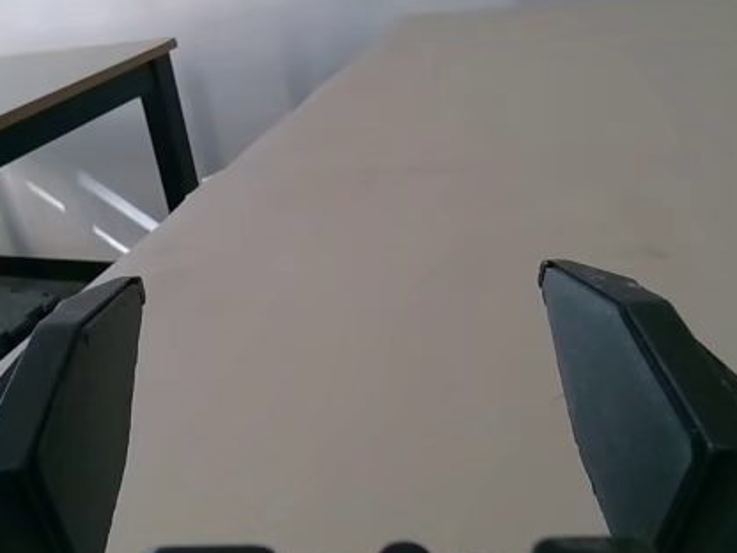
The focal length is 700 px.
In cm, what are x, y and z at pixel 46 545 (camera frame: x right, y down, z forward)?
(-3.9, 3.3, 8.1)

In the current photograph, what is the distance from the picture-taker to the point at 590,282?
107 millimetres

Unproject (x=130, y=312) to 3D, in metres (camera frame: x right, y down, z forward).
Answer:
(-0.040, 0.006, 0.113)

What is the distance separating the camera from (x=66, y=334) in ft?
0.304

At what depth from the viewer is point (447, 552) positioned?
0.706 feet

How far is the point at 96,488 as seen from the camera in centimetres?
9.3

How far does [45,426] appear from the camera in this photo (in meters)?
0.079

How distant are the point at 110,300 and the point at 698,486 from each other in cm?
8.3

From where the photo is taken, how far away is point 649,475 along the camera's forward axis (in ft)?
0.286

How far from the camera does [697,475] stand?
7.9cm

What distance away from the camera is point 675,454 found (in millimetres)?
82

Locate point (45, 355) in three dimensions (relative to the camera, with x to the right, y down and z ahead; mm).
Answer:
(-43, 11, 89)

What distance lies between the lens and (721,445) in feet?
0.253
